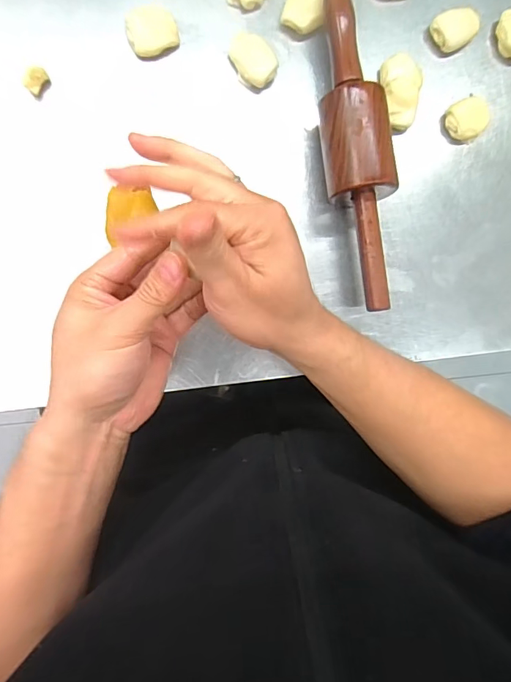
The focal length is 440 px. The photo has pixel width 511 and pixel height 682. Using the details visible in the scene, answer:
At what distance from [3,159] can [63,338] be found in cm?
24.5

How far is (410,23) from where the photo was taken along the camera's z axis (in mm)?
433

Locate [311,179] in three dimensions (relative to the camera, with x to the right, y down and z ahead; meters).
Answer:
(0.053, -0.156, 0.417)

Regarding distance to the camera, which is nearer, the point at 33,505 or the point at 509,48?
the point at 33,505

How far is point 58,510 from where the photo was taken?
11.32 inches

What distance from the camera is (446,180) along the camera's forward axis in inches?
17.10

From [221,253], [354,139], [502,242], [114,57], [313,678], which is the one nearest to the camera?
[313,678]

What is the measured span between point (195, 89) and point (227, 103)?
33 millimetres

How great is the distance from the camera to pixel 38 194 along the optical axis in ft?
1.389

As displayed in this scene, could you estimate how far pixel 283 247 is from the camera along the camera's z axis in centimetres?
24.2

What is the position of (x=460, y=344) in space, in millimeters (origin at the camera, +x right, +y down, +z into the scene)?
(204, 3, 439)

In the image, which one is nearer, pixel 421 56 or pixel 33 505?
pixel 33 505

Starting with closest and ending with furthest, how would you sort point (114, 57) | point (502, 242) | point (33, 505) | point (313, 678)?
point (313, 678)
point (33, 505)
point (114, 57)
point (502, 242)

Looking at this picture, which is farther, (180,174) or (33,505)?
(33,505)

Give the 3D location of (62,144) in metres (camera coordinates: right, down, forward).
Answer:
(-0.185, -0.188, 0.413)

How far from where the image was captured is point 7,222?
16.84 inches

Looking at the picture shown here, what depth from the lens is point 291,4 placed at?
407 millimetres

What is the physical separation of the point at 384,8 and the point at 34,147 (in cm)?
37.0

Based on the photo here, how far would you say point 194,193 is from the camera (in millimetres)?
251

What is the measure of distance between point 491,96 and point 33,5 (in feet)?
1.474

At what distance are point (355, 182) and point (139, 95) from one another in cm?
22.4

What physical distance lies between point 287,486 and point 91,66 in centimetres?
40.7

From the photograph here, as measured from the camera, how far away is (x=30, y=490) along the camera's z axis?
0.913 feet
